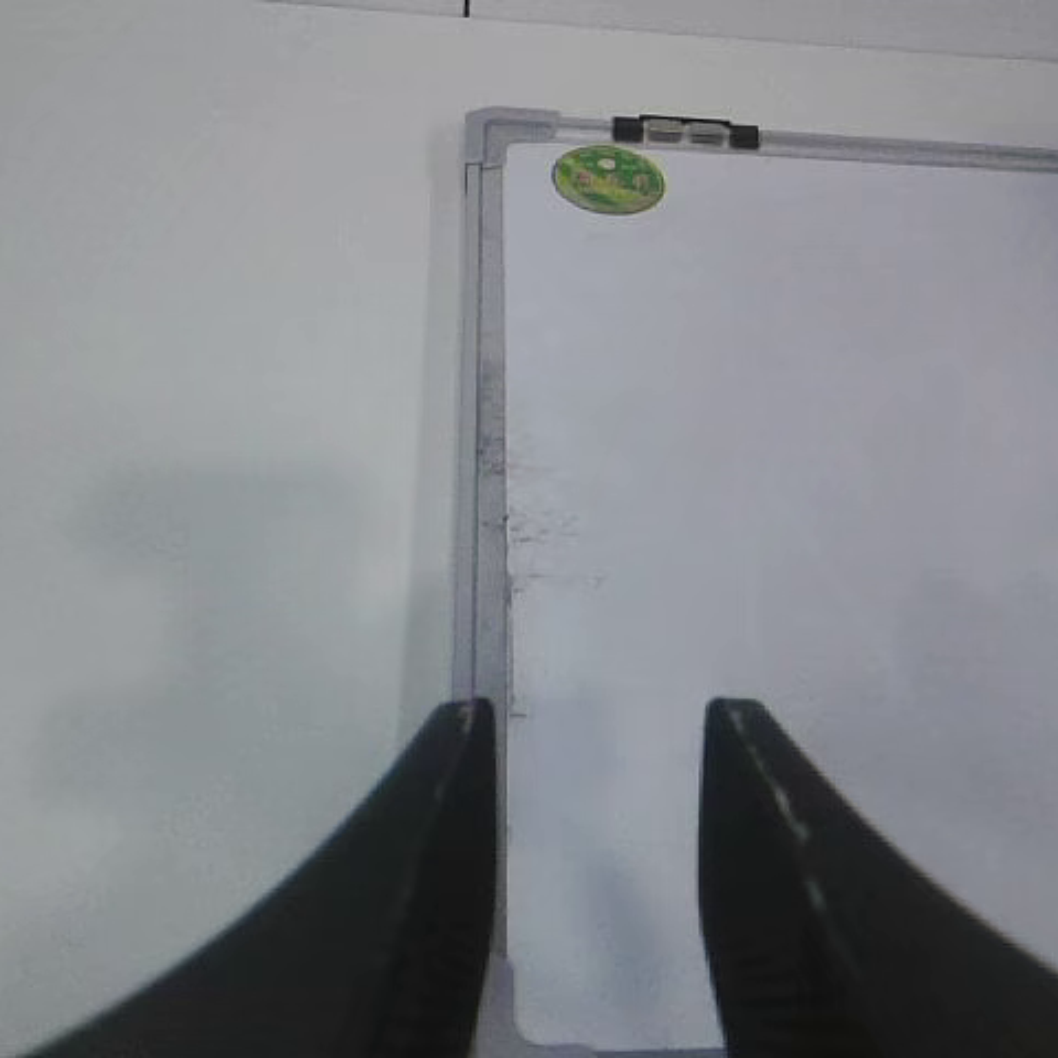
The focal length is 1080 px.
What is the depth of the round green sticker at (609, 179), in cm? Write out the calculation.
Actual size: about 5.0 cm
Endpoints: (554, 179), (662, 179)
Apparent size = 662 - 554 = 108 px
Depth = focal length * actual size / apparent size = 1080 * 5.0 / 108 = 50.0 cm
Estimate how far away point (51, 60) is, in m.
0.491
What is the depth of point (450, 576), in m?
0.353
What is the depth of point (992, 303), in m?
0.469
